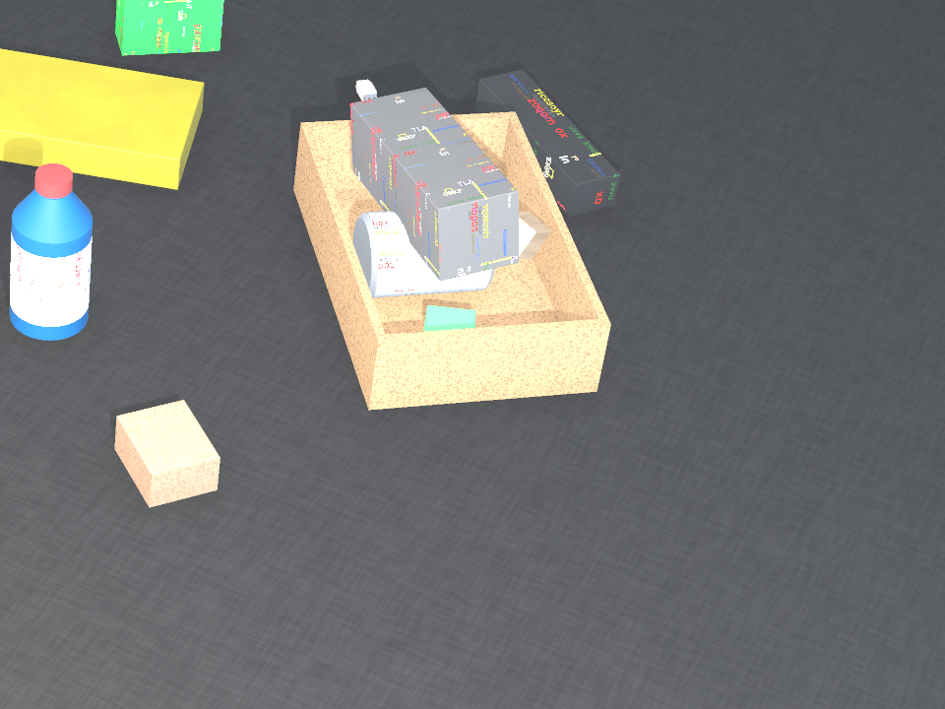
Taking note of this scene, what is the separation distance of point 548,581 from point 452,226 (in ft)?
1.03

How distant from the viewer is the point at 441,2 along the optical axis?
275.5cm

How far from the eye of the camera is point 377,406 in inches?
89.61

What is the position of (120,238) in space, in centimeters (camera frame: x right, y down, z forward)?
(-30.8, -10.1, 240.5)

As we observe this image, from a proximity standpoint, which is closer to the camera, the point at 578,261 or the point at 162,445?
the point at 162,445

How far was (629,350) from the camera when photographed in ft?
7.80

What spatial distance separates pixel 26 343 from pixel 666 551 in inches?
22.06

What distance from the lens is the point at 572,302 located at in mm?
2353

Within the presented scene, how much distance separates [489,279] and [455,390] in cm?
13.1

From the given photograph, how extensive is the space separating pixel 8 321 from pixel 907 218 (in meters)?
0.85

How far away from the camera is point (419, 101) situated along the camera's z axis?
7.898 feet

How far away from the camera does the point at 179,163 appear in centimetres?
244.8

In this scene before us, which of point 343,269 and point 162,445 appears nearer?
point 162,445

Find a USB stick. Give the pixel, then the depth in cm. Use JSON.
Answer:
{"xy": [365, 90], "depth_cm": 260.5}

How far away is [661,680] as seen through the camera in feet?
6.84

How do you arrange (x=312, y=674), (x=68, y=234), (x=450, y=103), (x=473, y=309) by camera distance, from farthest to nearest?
(x=450, y=103) → (x=473, y=309) → (x=68, y=234) → (x=312, y=674)

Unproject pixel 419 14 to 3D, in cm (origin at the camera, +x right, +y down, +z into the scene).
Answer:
(-5.2, -33.9, 273.4)

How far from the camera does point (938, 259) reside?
2536mm
